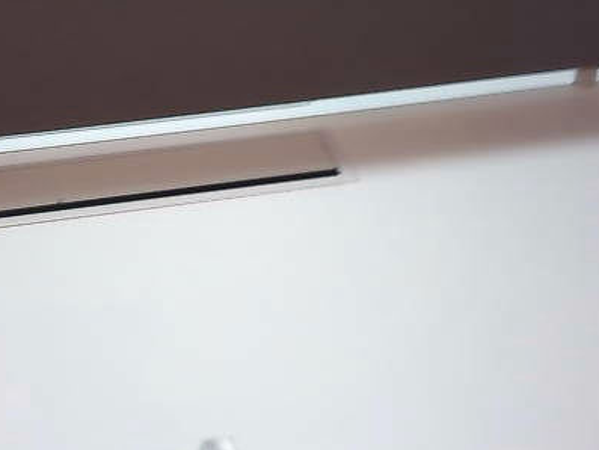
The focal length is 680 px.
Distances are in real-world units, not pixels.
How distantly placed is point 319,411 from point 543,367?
0.136 m

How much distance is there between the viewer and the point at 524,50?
74.2cm

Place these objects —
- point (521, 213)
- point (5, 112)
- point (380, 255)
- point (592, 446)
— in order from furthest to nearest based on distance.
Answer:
point (5, 112)
point (521, 213)
point (380, 255)
point (592, 446)

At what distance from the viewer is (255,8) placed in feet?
2.144

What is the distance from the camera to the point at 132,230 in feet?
1.830

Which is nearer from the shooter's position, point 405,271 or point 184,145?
point 405,271

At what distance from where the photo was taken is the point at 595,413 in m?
0.388

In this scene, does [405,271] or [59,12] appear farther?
[59,12]

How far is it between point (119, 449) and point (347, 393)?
0.429 ft

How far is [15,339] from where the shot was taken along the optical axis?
17.63 inches

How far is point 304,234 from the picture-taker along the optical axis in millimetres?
546

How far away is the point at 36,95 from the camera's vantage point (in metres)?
0.655

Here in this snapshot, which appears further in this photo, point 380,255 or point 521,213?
point 521,213

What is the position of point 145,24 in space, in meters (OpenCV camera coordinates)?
(-0.146, -0.190, 0.639)

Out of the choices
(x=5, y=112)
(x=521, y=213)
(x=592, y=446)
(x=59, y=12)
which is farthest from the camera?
(x=5, y=112)

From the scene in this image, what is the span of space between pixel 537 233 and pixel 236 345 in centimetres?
25.4

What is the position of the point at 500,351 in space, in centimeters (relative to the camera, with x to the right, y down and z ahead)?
(12.1, 7.6, 42.9)

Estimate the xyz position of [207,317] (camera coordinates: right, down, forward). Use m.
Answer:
(-0.062, 0.063, 0.462)

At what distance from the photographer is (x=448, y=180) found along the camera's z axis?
0.614 metres

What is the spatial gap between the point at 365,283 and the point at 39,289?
0.776ft

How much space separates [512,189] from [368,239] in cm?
14.7

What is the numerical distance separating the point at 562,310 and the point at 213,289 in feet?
0.764

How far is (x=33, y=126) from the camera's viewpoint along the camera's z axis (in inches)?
26.42
